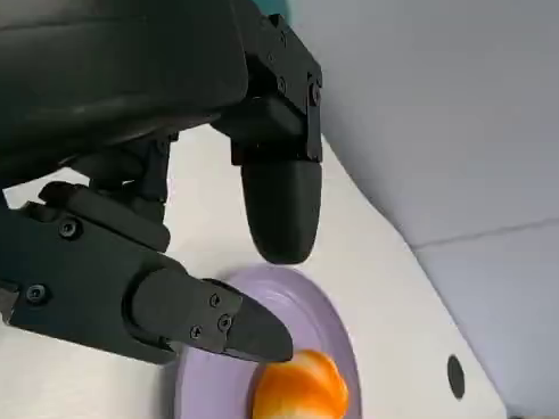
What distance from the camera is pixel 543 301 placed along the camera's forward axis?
1.989ft

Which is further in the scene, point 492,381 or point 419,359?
point 492,381

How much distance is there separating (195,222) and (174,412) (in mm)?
137

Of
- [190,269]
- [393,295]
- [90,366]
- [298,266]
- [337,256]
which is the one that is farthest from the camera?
[393,295]

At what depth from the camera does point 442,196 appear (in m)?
0.566

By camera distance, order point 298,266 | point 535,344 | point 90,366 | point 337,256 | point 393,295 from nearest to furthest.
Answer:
point 90,366 < point 298,266 < point 337,256 < point 393,295 < point 535,344

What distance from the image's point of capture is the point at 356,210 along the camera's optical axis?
1.777 ft

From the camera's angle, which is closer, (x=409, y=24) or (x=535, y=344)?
(x=409, y=24)

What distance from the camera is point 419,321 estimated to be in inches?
23.19

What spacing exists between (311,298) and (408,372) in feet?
0.714

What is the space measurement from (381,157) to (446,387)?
0.319 m

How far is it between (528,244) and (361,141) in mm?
241

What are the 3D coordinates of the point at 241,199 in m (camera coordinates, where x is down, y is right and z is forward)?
(-0.008, -0.033, 0.386)

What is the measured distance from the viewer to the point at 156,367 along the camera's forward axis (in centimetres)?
28.0

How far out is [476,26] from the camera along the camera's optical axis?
1.455 feet

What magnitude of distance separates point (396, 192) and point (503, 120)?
0.494ft

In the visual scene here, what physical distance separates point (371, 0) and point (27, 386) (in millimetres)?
448

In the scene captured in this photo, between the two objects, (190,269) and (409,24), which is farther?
(409,24)

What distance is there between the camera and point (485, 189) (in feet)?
1.777

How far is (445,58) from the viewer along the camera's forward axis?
470 millimetres

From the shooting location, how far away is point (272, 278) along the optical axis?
1.211 ft

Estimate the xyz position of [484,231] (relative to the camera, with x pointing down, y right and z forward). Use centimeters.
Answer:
(2.8, 25.7, 57.6)

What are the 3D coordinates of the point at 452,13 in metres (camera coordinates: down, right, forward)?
(-0.191, 0.167, 0.444)
